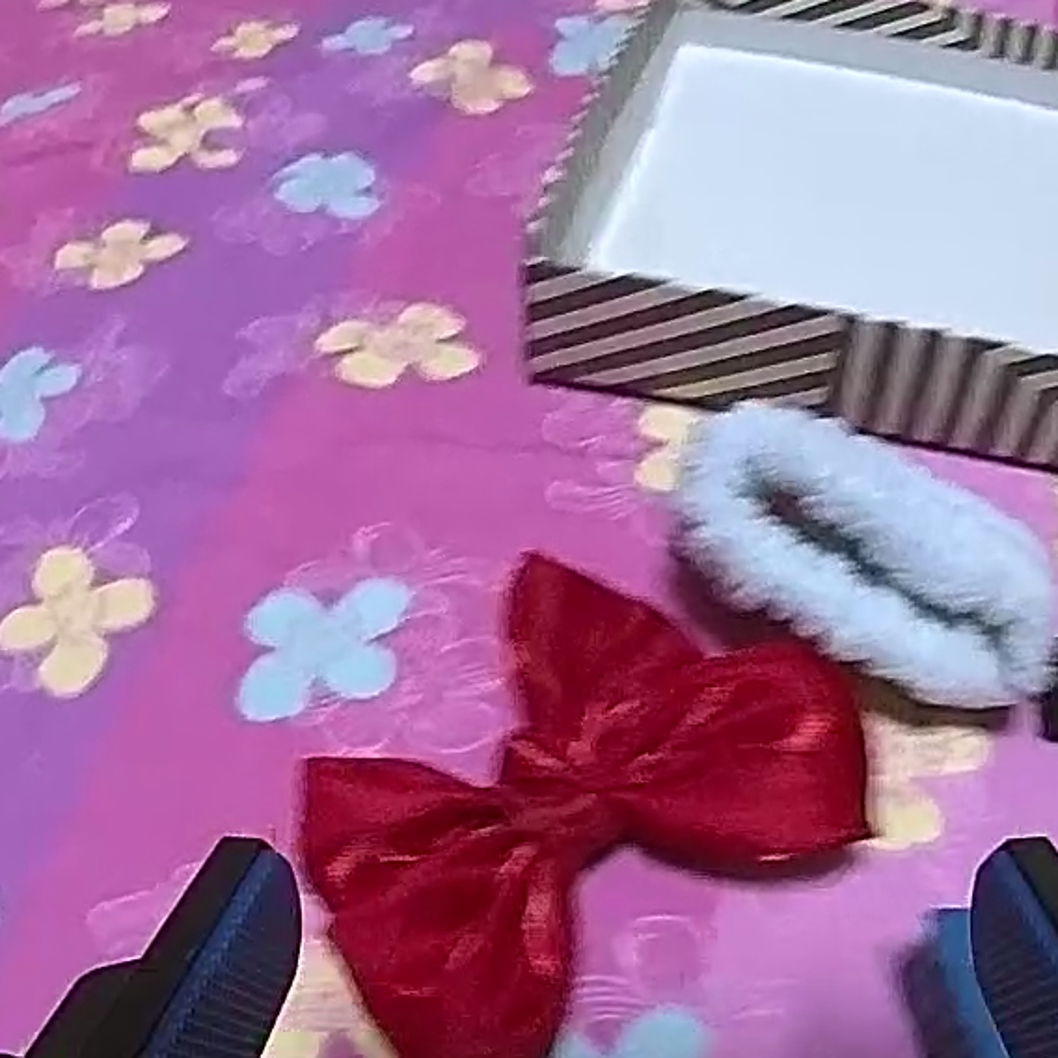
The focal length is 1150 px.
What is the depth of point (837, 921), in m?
0.20
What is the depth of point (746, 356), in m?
0.28
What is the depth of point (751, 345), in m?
0.27
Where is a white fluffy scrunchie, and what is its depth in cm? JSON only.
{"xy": [814, 526], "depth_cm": 22.2}
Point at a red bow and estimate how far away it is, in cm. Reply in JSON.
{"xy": [710, 762], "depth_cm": 20.3}
